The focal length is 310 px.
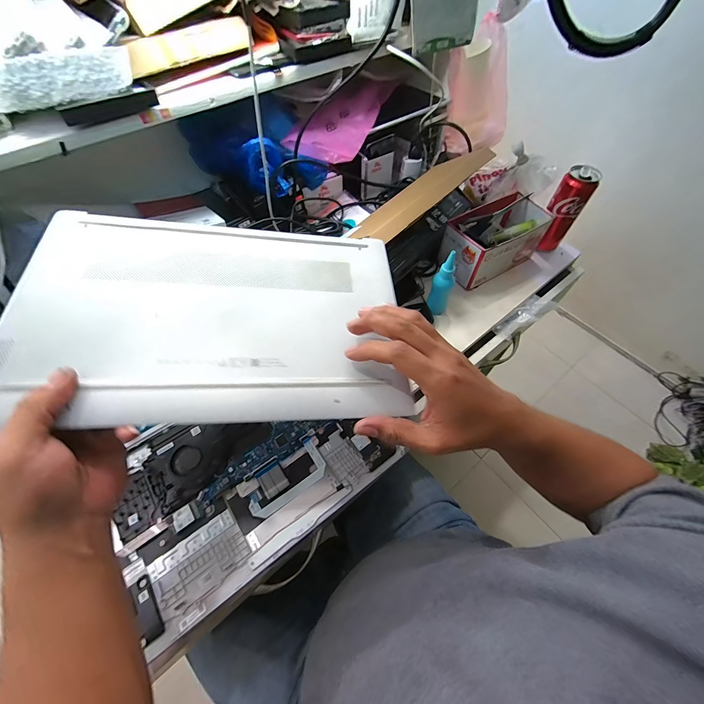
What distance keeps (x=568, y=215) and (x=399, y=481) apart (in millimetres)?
574

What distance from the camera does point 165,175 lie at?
0.637 meters

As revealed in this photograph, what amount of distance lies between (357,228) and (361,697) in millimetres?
569

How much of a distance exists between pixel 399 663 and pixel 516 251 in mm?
590

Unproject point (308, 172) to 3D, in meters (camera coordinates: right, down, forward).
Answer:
(-0.079, -0.324, 0.564)

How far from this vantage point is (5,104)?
1.037ft

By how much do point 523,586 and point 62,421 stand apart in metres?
0.374

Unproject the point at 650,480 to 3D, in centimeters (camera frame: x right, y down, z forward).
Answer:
(30.5, 13.1, 31.8)

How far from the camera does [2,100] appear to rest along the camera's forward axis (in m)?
0.312

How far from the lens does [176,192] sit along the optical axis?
2.155 feet

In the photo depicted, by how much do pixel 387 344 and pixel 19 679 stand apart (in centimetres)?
33.2

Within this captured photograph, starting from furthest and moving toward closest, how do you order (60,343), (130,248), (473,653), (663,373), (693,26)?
(663,373) > (693,26) > (130,248) > (60,343) > (473,653)

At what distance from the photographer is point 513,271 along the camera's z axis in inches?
23.85

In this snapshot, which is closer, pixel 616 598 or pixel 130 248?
pixel 616 598

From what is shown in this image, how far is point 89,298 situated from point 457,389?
33.6 cm

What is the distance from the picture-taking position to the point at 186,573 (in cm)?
34.9

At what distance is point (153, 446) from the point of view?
1.356 feet

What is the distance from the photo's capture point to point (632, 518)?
10.81 inches

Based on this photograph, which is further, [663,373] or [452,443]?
[663,373]

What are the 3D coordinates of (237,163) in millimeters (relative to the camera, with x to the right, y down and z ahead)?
(-206, -338, 559)

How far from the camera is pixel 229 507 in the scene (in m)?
0.382

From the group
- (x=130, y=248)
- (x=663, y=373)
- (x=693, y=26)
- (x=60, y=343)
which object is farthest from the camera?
(x=663, y=373)

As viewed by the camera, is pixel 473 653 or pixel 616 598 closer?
pixel 616 598
